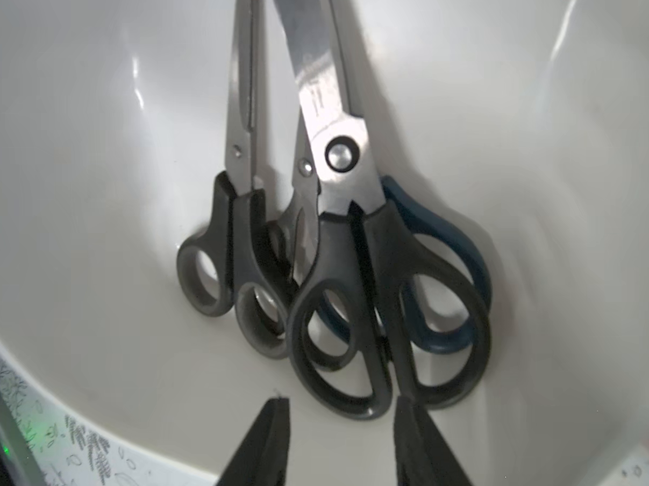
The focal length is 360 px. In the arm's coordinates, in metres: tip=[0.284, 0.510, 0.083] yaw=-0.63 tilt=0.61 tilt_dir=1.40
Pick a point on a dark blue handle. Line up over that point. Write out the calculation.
Dark blue handle: at (423, 221)
Where the gripper would land: (367, 379)
Gap right in the image: about 0.019 m
Gap up in the image: about 0.050 m
Image right, in the arm's axes = (cos(yaw), sin(yaw)) = (cos(-0.63), sin(-0.63)) = (0.808, -0.589)
Image up, in the arm's axes = (-sin(yaw), cos(yaw)) = (0.589, 0.808)
Move = gap right * image right + gap up * image up = 0.019 * (0.808, -0.589) + 0.050 * (0.589, 0.808) = (0.045, 0.029) m
Target = tip + move = (0.284, 0.510) + (0.045, 0.029) = (0.329, 0.539) m
Length of the move = sqrt(0.045^2 + 0.029^2) = 0.054 m
Lined up before moving (within 0.02 m)? 0.054 >= 0.02, so no
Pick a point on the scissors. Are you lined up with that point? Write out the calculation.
Scissors: at (369, 257)
Where the gripper would land: (367, 379)
Gap right in the image: about 0.003 m
Gap up in the image: about 0.039 m
Image right, in the arm's axes = (cos(yaw), sin(yaw)) = (cos(-0.63), sin(-0.63)) = (0.808, -0.589)
Image up, in the arm's axes = (-sin(yaw), cos(yaw)) = (0.589, 0.808)
Move = gap right * image right + gap up * image up = 0.003 * (0.808, -0.589) + 0.039 * (0.589, 0.808) = (0.025, 0.030) m
Target = tip + move = (0.284, 0.510) + (0.025, 0.030) = (0.309, 0.540) m
Length of the move = sqrt(0.025^2 + 0.030^2) = 0.039 m
Lined up (within 0.02 m)? 0.039 >= 0.02, so no
